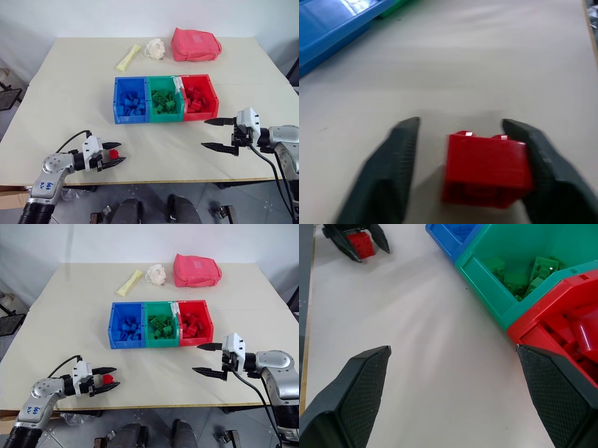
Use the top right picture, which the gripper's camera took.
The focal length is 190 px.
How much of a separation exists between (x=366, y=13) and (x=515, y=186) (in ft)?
0.503

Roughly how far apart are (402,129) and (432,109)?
0.035 metres

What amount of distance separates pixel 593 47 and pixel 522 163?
7.03 inches

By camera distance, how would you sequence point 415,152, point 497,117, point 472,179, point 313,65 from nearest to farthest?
point 472,179
point 415,152
point 497,117
point 313,65

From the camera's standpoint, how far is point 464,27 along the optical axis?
19.3 cm

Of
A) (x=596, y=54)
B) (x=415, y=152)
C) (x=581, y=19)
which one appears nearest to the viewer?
(x=415, y=152)

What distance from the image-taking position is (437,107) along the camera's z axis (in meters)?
0.121

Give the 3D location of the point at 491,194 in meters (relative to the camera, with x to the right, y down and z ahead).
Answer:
(0.016, 0.031, 0.069)

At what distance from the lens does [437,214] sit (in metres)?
0.079

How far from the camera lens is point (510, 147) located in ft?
0.245

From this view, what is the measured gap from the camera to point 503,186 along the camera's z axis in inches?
2.50

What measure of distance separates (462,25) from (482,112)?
12.0 centimetres

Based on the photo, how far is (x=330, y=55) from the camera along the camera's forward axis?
15.3 cm

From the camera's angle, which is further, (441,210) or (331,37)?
(331,37)

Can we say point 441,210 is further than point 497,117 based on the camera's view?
No

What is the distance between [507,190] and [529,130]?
28 mm

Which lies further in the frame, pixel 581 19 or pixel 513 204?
pixel 581 19

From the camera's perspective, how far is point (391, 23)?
19.4 centimetres

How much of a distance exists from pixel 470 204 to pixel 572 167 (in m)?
0.042

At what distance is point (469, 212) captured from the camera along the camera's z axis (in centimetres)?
7.9

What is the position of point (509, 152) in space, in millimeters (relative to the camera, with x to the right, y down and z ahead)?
(25, 16, 74)

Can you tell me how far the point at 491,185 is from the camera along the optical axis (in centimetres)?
6.4

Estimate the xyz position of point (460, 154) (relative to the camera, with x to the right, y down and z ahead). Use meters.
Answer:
(0.005, 0.016, 0.072)
